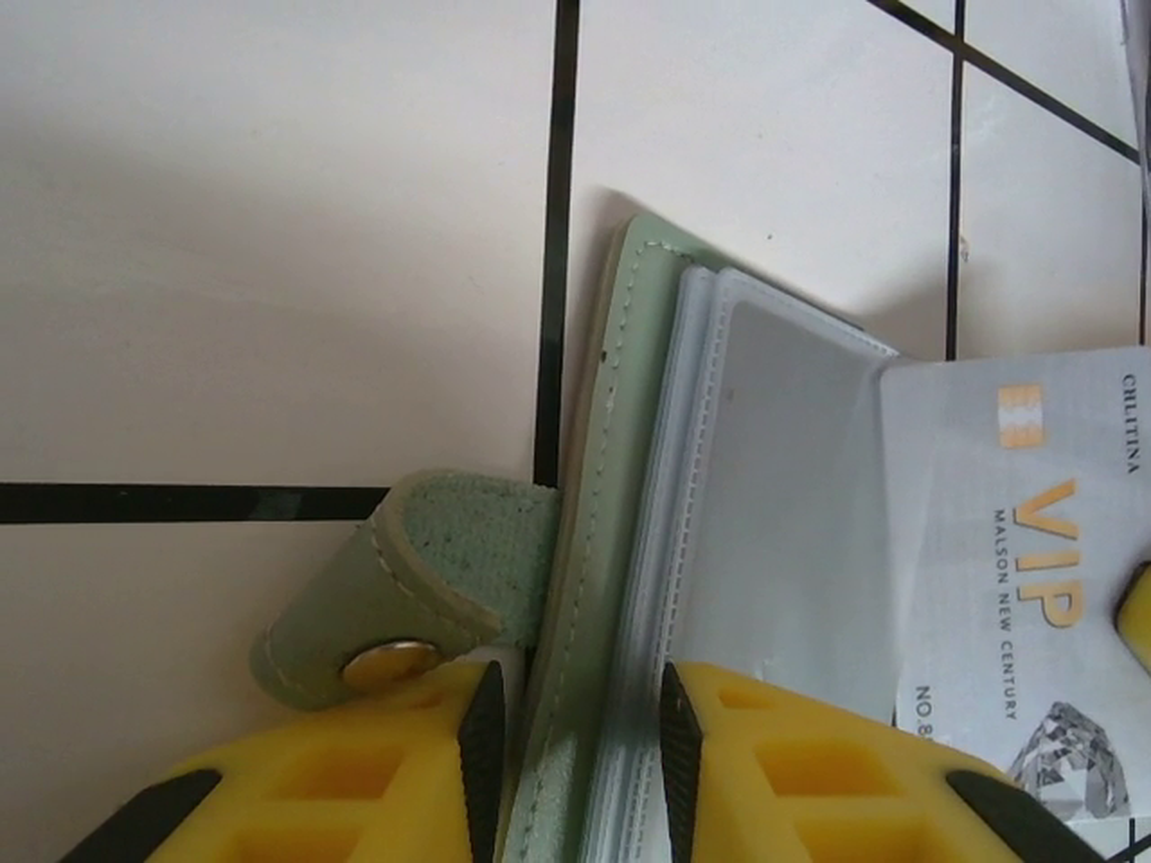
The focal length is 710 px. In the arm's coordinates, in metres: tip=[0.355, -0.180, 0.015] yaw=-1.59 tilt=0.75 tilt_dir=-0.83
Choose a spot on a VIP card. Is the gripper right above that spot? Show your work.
VIP card: pixel (1008, 558)
Going straight down, the gripper lands at: (576, 691)
Offset right in the picture ≈ 0.085 m
Offset up in the picture ≈ 0.014 m
Picture right, in the arm's axes = (cos(yaw), sin(yaw)) = (cos(-1.59), sin(-1.59)) = (-0.019, -1.000)
Picture up, in the arm's axes = (-sin(yaw), cos(yaw)) = (1.000, -0.019)
Move = offset right * picture right + offset up * picture up = 0.085 * (-0.019, -1.000) + 0.014 * (1.000, -0.019) = (0.012, -0.085) m
Goal = tip + move = (0.355, -0.180) + (0.012, -0.085) = (0.367, -0.265) m
Length of the move = sqrt(0.012^2 + (-0.085)^2) = 0.086 m
Lined up (within 0.02 m)? 0.086 >= 0.02, so no
